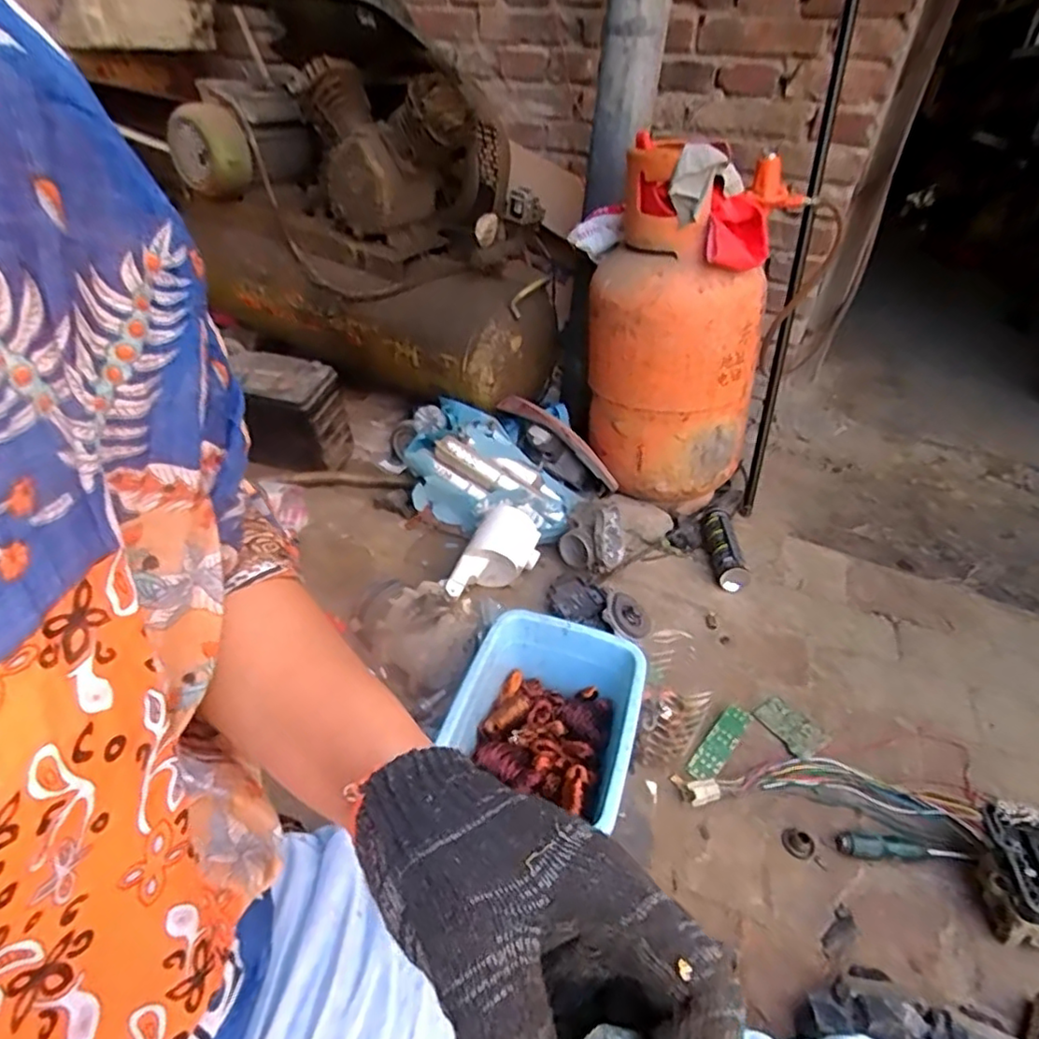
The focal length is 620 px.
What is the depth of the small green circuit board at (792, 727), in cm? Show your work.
Edge pixels: (763, 701), (815, 755)
Actual span: about 10.5 cm
Span in the image = sqrt((815 - 763)^2 + (755 - 701)^2) = 75 px
Depth = focal length * actual span / span in the image = 620 * 10.5 / 75 = 86.8 cm
